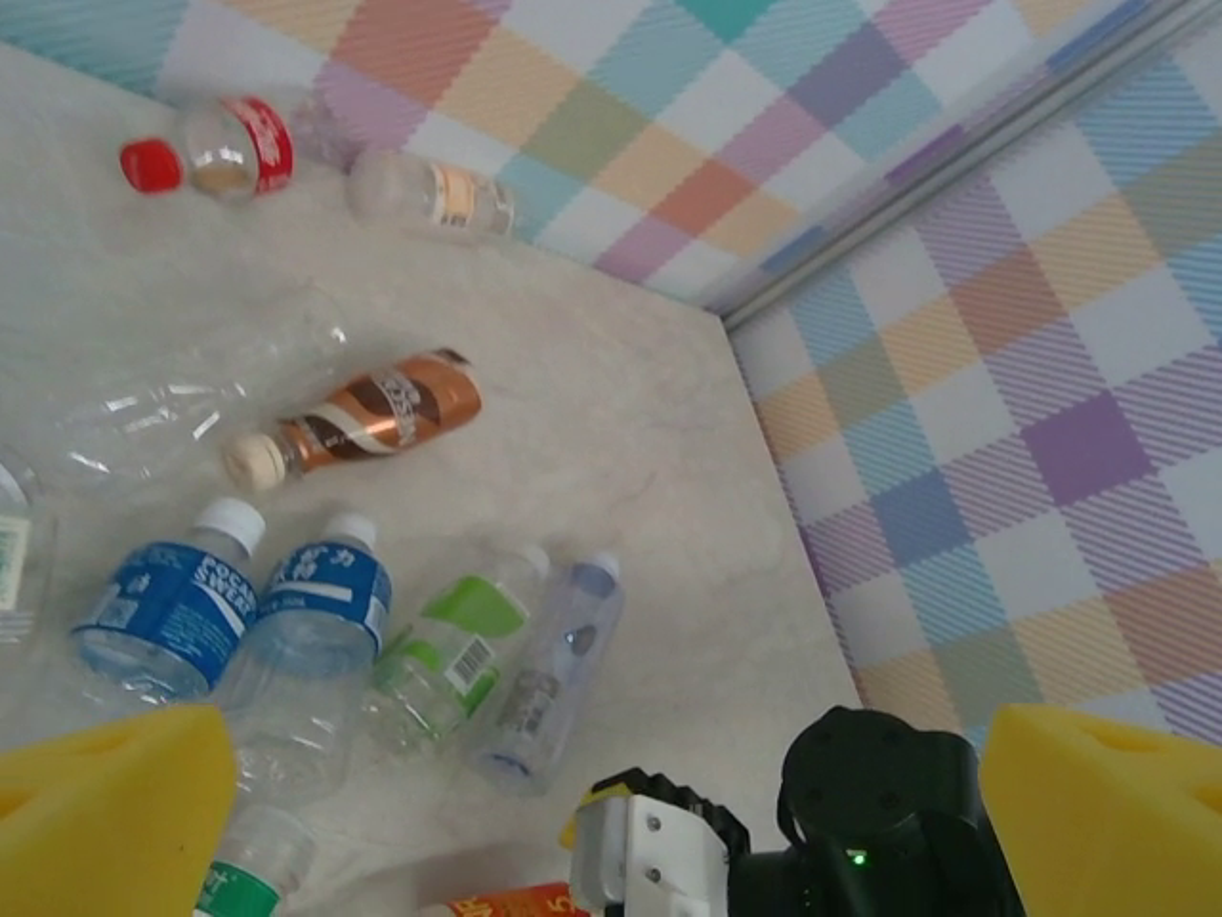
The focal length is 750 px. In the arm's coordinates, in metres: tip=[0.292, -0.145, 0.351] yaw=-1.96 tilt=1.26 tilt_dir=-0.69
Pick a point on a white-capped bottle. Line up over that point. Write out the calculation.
White-capped bottle: pixel (294, 682)
Spot straight below the gripper: below the image
Gap right in the image ≈ 0.054 m
Gap up in the image ≈ 0.103 m
Image right, in the arm's axes = (cos(yaw), sin(yaw)) = (cos(-1.96), sin(-1.96)) = (-0.379, -0.925)
Image up, in the arm's axes = (-sin(yaw), cos(yaw)) = (0.925, -0.379)
Move = gap right × image right + gap up × image up = 0.054 × (-0.379, -0.925) + 0.103 × (0.925, -0.379) = (0.075, -0.089) m
New position = tip + move = (0.292, -0.145) + (0.075, -0.089) = (0.367, -0.234) m
Length of the move = √(0.075² + (-0.089)²) = 0.116 m
Already lined up (within 0.02 m)? 0.116 ≥ 0.02, so no
